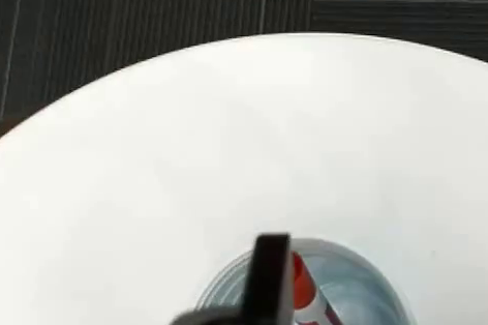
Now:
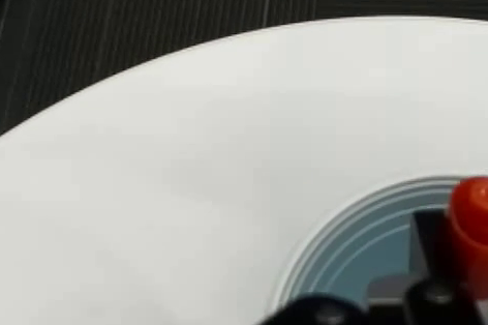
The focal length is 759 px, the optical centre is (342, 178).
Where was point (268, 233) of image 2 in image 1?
[207, 212]
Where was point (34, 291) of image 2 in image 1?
[37, 256]
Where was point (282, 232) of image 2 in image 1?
[218, 211]
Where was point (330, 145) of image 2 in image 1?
[253, 142]
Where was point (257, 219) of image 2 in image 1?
[199, 201]
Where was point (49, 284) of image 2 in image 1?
[48, 250]
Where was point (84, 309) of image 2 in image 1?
[74, 270]
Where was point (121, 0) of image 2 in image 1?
out of view
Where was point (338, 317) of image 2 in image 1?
on the gripper
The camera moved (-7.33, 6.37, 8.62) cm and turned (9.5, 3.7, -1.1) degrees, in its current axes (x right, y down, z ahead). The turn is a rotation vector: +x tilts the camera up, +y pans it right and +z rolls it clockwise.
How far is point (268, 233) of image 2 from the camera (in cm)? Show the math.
Match in image 1: (207, 212)
Lens distortion: small
With the camera's turn undone = (207, 212) rotated by (-9.5, -3.7, 1.1) degrees = (150, 338)
Shift in x = 150 - 268 = -118 px
Pixels from centre = 150 - 342 = -192 px
Depth = (focal length × move right - pixels from centre × move ahead) / shift = (759 × (-7.33) - (-192) × 8.62) / (-118) = (-5563.47 - (-1655.04)) / (-118) = -3908.43 / (-118) = 33.1 cm
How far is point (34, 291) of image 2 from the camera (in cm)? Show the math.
Match in image 1: (37, 256)
Lens distortion: small
With the camera's turn undone = (37, 256) rotated by (-9.5, -3.7, 1.1) degrees = (-35, 384)
Shift in y = 384 - 291 = 93 px
Pixels from centre = 384 - 178 = 206 px
Depth = (focal length × move down - pixels from centre × move ahead) / shift = (759 × 6.37 - 206 × 8.62) / 93 = (4834.83 - 1775.72) / 93 = 3059.11 / 93 = 32.9 cm
